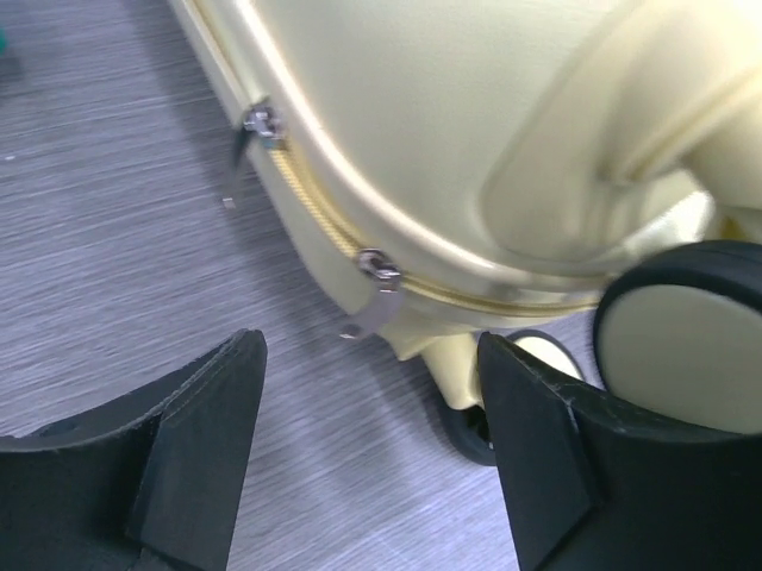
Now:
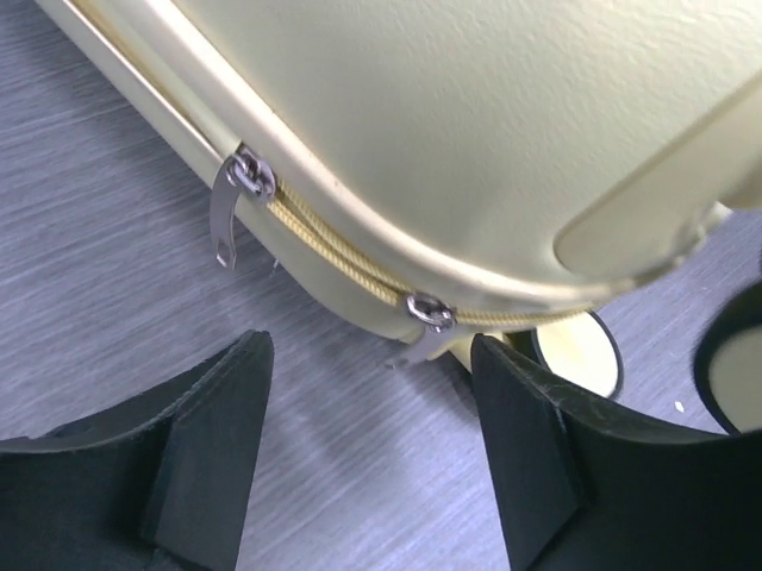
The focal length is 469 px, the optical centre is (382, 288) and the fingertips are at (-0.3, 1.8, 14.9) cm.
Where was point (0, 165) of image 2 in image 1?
[116, 131]
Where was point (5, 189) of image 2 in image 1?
[117, 149]
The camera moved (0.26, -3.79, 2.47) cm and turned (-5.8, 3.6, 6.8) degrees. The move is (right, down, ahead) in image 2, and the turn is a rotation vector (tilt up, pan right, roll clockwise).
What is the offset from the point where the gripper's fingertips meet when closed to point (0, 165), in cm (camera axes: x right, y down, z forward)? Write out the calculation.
Same point in image 1: (116, 131)
Lens distortion: small
Corrected for the turn = (116, 131) rotated by (5.8, -3.6, -6.8) degrees = (43, 106)
Parallax in y = 106 - 165 = -59 px
Pixels from centre = 106 - 288 = -182 px
Depth = (focal length × move down - pixels from centre × move ahead) / parallax = (469 × (-3.79) - (-182) × 2.47) / (-59) = (-1777.51 - (-449.54)) / (-59) = -1327.97 / (-59) = 22.5 cm
Right of the camera ≈ -18.6 cm
Down from the camera ≈ -5.9 cm
From the fingertips = (right, down, depth) - fingertips = (-18.6, -5.9, 22.5) - (-0.3, 1.8, 14.9) = (-18.3, -7.7, 7.6) cm
Between the fingers? no
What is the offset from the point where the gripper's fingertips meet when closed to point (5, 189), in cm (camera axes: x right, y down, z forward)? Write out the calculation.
Same point in image 1: (117, 149)
Lens distortion: small
Corrected for the turn = (117, 149) rotated by (5.8, -3.6, -6.8) degrees = (48, 126)
Parallax in y = 126 - 189 = -63 px
Pixels from centre = 126 - 288 = -162 px
Depth = (focal length × move down - pixels from centre × move ahead) / parallax = (469 × (-3.79) - (-162) × 2.47) / (-63) = (-1777.51 - (-400.14)) / (-63) = -1377.37 / (-63) = 21.9 cm
Right of the camera ≈ -17.9 cm
Down from the camera ≈ -4.7 cm
From the fingertips = (right, down, depth) - fingertips = (-17.9, -4.7, 21.9) - (-0.3, 1.8, 14.9) = (-17.6, -6.5, 7.0) cm
Between the fingers? no
